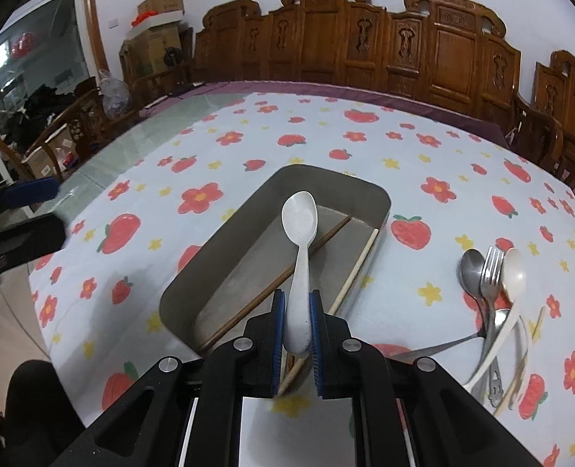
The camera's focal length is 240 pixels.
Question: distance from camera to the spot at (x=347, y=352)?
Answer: 7.3 cm

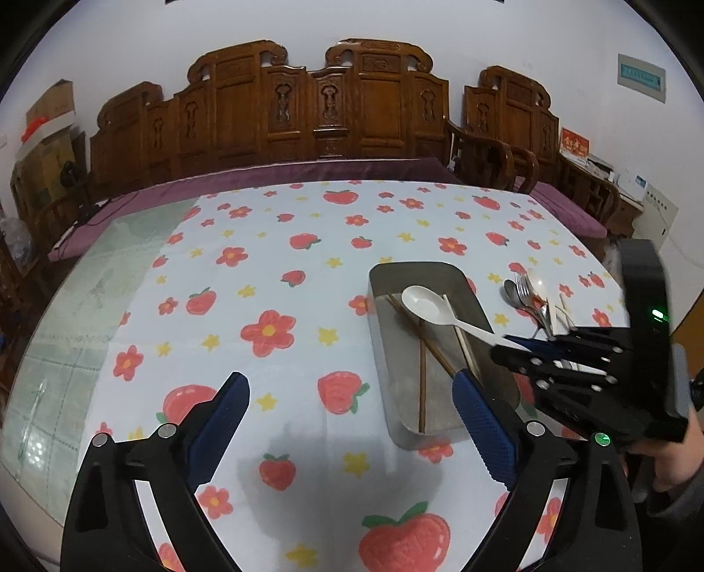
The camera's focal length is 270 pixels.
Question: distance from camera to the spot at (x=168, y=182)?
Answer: 110.1 cm

